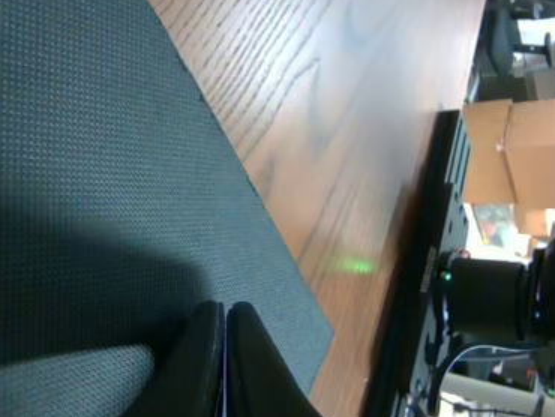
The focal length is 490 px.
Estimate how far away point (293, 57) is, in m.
0.295
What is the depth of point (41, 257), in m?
0.088
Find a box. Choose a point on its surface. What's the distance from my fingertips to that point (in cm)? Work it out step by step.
Where the fingertips would meet: at (213, 327), depth ≈ 9.5 cm
Box: at (489, 189), depth ≈ 326.7 cm
Forward = object depth − fingertip depth = 326.7 − 9.5 = 317.2 cm
Right of the fingertips ≈ 183.3 cm
Down from the fingertips ≈ 19.8 cm
Straight-line distance = √(forward² + right² + down²) = √(317.2² + 183.3² + 19.8²) = 366.9 cm
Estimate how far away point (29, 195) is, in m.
0.088
